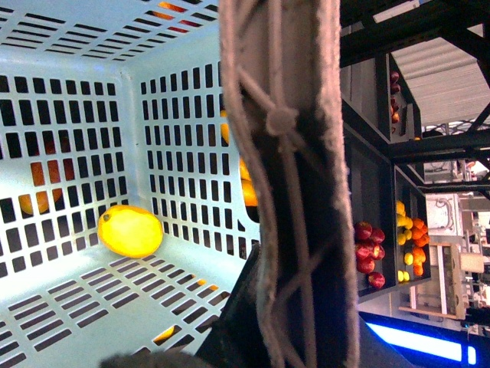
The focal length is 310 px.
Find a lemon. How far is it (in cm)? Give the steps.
Pixel: (131, 231)
Edges: (97, 226), (162, 236)
Span in pixels = sqrt((162 - 97)**2 + (236 - 226)**2) = 66 px
True span ~ 6.7 cm
Distance from the camera = focal length * true span / span in pixels = 310 * 6.7 / 66 = 31.5 cm
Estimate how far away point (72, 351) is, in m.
0.214
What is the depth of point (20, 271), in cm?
27.2
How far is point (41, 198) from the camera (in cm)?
27.9
